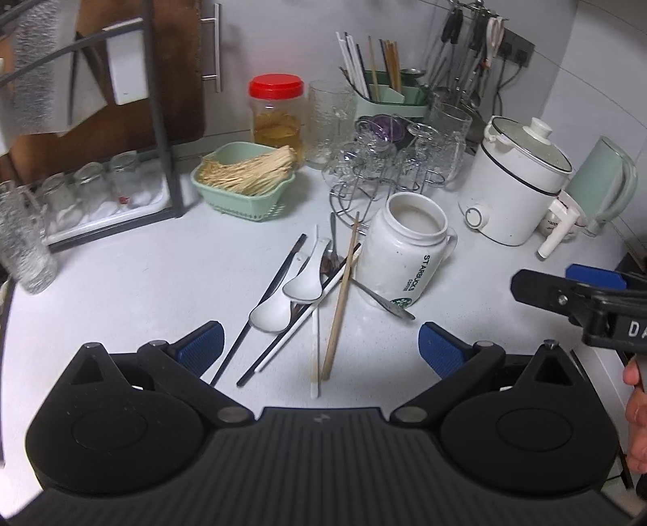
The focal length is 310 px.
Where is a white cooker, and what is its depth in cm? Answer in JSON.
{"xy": [520, 172], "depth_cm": 38.0}
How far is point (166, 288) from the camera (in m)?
0.345
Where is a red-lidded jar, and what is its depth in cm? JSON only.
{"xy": [275, 94], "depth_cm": 42.0}
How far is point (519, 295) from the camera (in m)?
0.154
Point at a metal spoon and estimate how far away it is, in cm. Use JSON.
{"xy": [385, 304], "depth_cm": 32.8}
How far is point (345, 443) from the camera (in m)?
0.052
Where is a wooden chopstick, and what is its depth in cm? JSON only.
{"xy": [342, 296], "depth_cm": 35.8}
